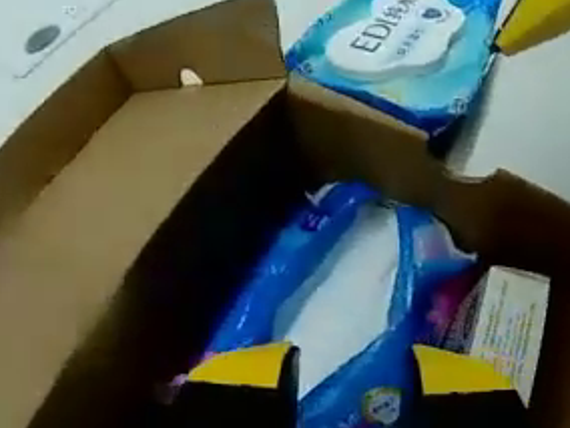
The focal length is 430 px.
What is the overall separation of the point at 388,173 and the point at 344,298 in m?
0.053

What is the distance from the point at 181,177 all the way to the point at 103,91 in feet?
0.493

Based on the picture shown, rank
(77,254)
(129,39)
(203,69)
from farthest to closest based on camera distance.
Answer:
(129,39)
(203,69)
(77,254)

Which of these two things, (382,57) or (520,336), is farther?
(382,57)

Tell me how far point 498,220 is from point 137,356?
0.492ft

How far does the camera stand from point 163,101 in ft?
0.726

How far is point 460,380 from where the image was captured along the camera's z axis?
0.088 metres

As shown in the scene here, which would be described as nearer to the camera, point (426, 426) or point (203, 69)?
point (426, 426)

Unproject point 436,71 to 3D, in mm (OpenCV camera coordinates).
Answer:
(89, -83, 228)

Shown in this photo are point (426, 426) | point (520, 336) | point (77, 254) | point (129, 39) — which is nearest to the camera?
point (426, 426)

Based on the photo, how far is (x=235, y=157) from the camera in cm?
15.8

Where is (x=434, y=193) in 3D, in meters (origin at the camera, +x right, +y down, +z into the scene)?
(0.060, -0.007, 0.163)

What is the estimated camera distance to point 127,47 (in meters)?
0.235

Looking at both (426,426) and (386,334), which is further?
(386,334)

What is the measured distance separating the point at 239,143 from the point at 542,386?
0.499 ft

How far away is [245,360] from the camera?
10.0 centimetres

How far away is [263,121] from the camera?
6.42 inches

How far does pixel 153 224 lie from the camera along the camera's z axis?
13.9 cm

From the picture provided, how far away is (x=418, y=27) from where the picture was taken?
0.242 meters

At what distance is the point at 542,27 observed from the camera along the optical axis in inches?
3.76

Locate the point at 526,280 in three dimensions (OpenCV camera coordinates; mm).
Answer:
(92, 29, 144)

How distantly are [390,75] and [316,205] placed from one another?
0.097m

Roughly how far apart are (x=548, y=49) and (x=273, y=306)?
31.4 centimetres
